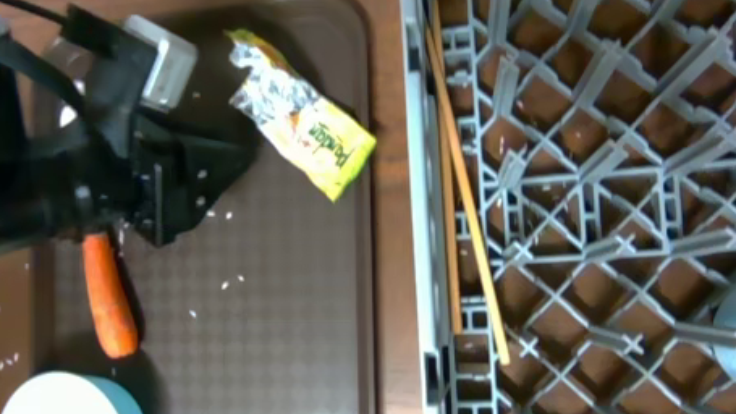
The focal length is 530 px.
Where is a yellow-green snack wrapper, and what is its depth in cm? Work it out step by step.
Pixel: (313, 131)
Endpoints: (266, 134), (310, 85)
Apparent size = sqrt((310 - 266)**2 + (134 - 85)**2) = 66 px
True size ~ 5.0 cm
Depth = focal length * true size / apparent size = 530 * 5.0 / 66 = 40.2 cm
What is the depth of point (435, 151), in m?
0.338
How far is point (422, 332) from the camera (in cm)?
29.2
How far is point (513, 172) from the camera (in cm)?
33.2
